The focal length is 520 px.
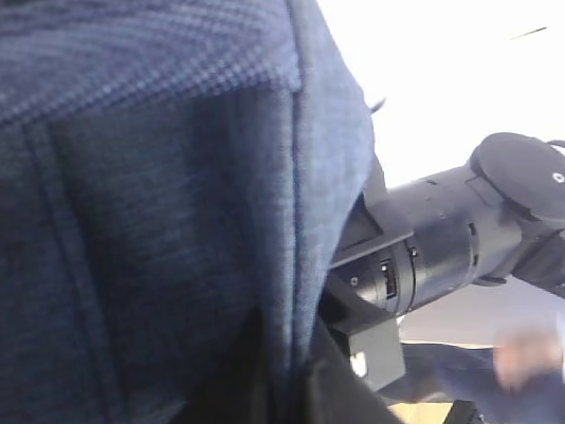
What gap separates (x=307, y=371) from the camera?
9.0 centimetres

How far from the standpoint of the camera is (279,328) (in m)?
0.096

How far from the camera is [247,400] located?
0.080 meters

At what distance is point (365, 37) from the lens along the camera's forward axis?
0.637m

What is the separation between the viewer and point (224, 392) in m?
0.082

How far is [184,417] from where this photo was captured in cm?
7.5

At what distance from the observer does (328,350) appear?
96 mm

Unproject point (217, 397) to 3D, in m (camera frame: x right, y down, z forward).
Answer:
(-0.010, 0.029, 0.081)

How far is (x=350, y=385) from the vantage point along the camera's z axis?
0.085 m

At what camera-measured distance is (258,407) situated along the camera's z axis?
79 mm
